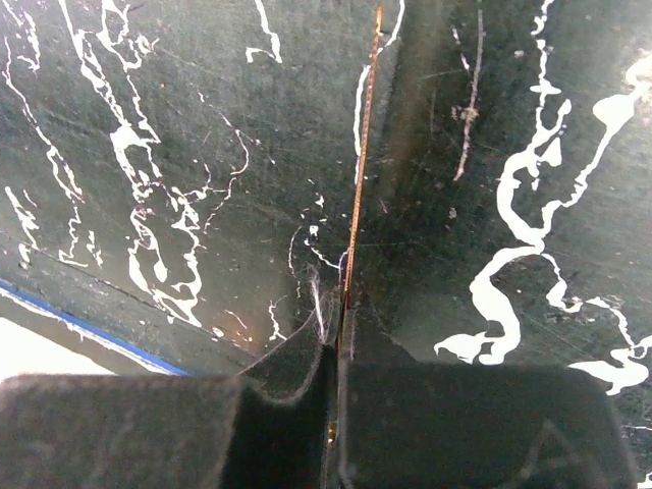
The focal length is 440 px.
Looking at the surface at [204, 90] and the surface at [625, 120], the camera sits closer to the surface at [625, 120].
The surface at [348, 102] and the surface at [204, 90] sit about 45 millimetres from each other.
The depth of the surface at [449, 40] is 93 millimetres.
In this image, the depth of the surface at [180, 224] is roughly 181 millimetres.
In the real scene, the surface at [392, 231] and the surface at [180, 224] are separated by 90 millimetres, point to point.
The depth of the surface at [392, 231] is 136 millimetres.
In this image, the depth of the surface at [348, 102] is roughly 114 millimetres.
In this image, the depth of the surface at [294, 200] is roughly 145 millimetres.
